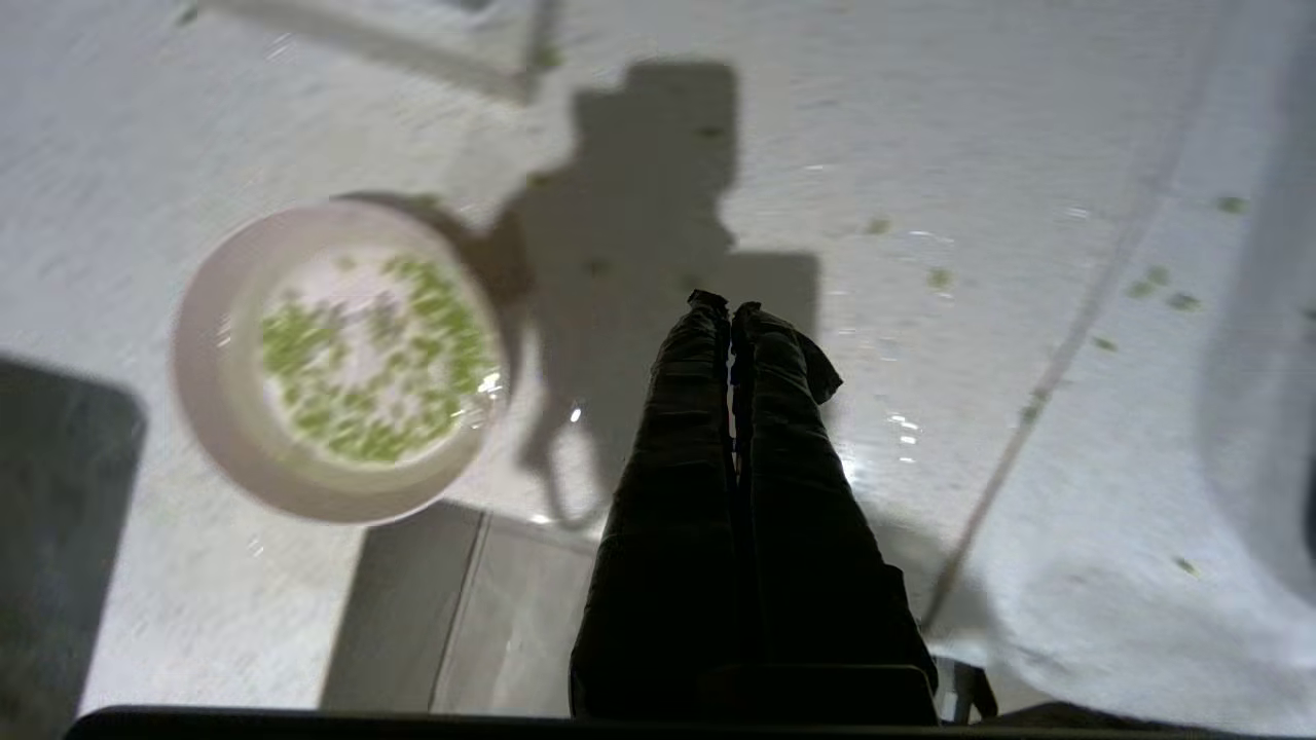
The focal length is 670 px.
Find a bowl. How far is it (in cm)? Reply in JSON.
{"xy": [338, 359], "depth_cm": 28.3}
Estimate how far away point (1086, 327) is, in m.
0.318
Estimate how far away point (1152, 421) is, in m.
0.323
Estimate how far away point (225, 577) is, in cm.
29.8
